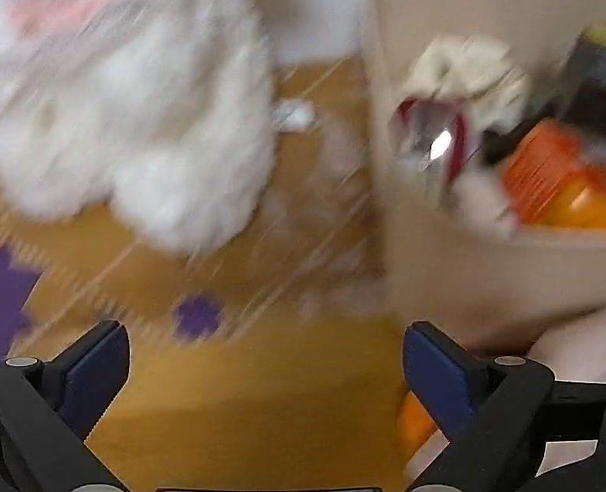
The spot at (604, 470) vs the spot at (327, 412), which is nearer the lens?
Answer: the spot at (604, 470)
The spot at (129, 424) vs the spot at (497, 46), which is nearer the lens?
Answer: the spot at (129, 424)
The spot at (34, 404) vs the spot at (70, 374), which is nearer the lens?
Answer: the spot at (34, 404)
